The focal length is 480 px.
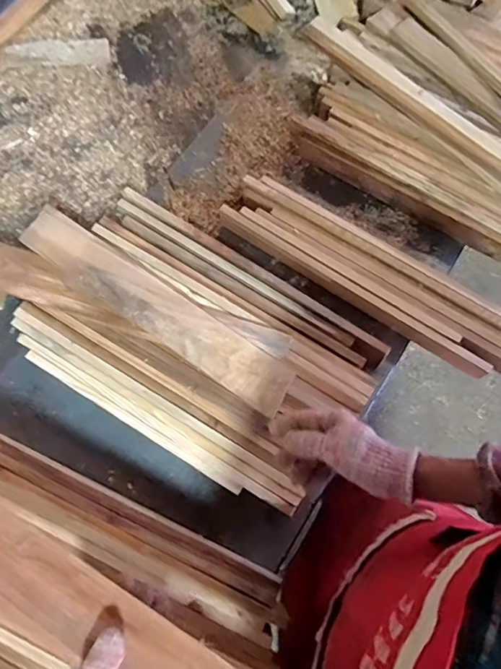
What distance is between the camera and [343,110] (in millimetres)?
842

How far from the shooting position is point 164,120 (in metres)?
0.895

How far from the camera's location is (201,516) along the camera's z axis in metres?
0.695

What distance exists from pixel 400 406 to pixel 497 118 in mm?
810

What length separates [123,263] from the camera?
70.6 centimetres

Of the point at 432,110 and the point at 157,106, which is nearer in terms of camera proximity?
the point at 432,110

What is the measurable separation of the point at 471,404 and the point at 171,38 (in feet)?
3.956

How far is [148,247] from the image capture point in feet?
2.458

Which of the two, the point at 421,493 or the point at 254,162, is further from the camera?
the point at 254,162

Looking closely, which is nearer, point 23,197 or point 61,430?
point 61,430

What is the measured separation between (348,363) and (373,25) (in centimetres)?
65.0

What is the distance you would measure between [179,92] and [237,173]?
0.213 meters

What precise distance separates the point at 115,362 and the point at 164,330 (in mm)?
88

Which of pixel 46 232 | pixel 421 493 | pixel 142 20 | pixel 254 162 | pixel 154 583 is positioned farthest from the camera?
pixel 142 20

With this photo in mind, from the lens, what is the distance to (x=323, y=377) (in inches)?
27.25

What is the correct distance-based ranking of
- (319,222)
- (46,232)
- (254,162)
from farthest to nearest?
(254,162) → (319,222) → (46,232)

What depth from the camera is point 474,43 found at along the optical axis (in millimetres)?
867

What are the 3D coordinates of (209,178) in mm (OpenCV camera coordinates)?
(-73, -279, 855)

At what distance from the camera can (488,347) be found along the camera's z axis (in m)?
0.714

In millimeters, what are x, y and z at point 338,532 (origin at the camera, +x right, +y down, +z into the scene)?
(144, 326, 784)

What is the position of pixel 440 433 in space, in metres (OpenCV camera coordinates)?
(0.544, 0.284, 1.363)

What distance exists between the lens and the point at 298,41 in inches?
37.25

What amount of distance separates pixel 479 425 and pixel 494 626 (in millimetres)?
1209
